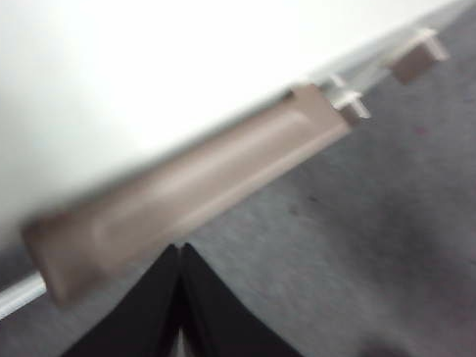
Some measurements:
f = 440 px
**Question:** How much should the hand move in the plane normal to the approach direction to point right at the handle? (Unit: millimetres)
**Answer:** Right 4 mm and up 2 mm.

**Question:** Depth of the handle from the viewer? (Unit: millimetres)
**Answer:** 162 mm.

